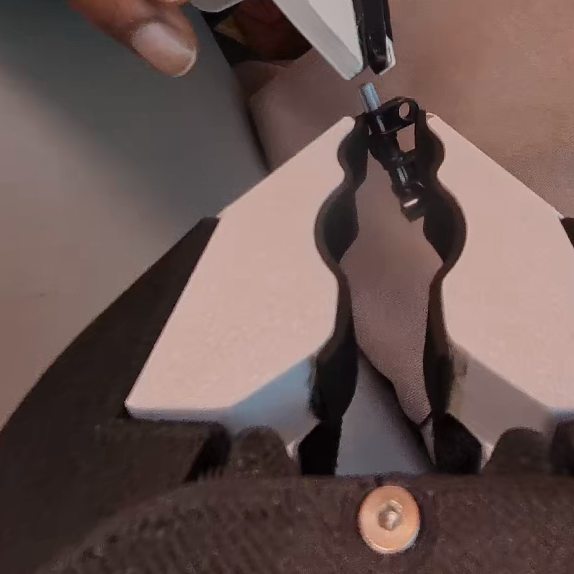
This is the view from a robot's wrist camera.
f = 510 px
(1) Pixel (213, 450) or pixel (530, 168): which one is farther away from the camera?
Solution: Pixel (530, 168)
(2) is pixel (256, 198) more distant from the lens than pixel (474, 316)
Solution: Yes
(3) What's the distance to pixel (218, 353) from the camera position in centimetres?
Solution: About 7.8 cm
